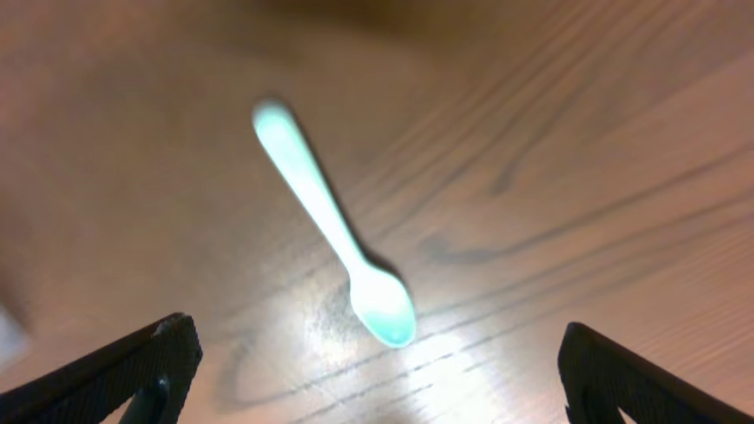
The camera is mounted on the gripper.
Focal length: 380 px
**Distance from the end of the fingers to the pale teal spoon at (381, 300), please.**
139 mm from the fingertips.

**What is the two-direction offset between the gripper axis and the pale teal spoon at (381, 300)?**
Shift 4 mm right and 75 mm down.

